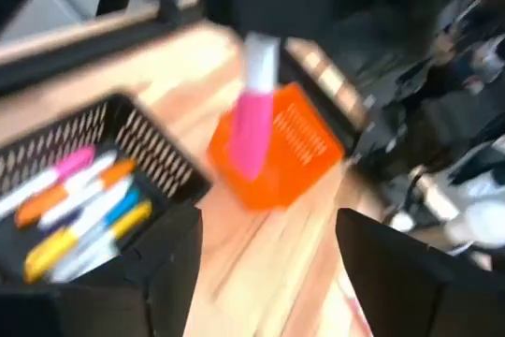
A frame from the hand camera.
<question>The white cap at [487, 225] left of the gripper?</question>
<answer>No.</answer>
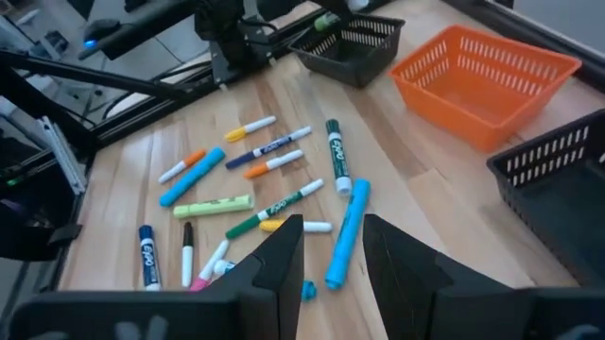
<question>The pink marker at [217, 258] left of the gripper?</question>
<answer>Yes.</answer>
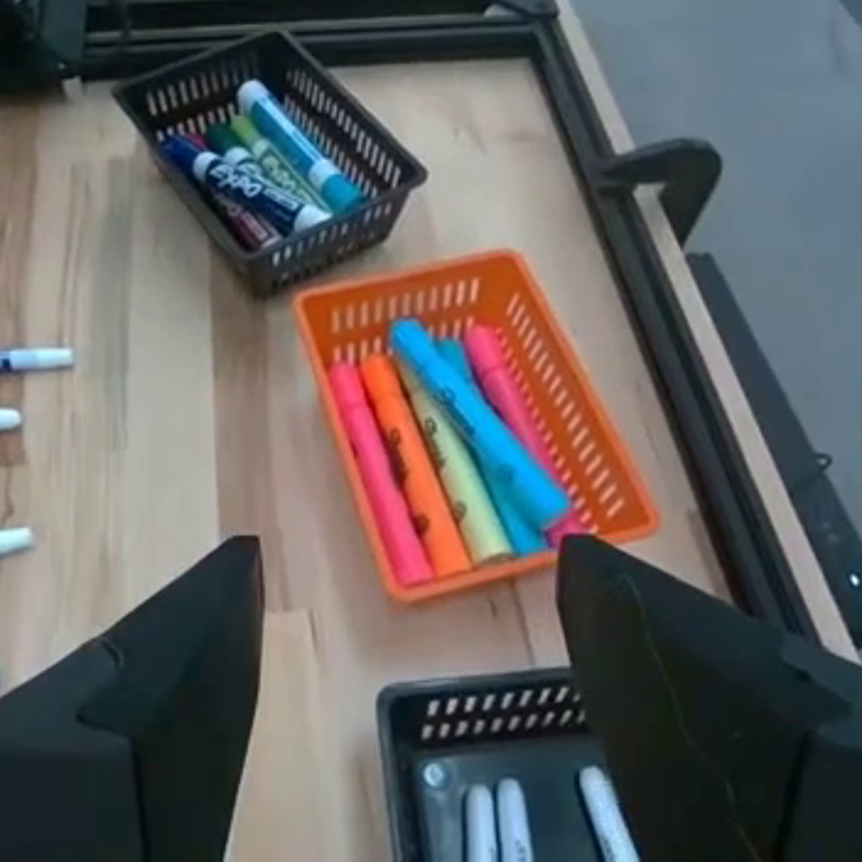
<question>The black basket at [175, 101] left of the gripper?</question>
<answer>Yes.</answer>
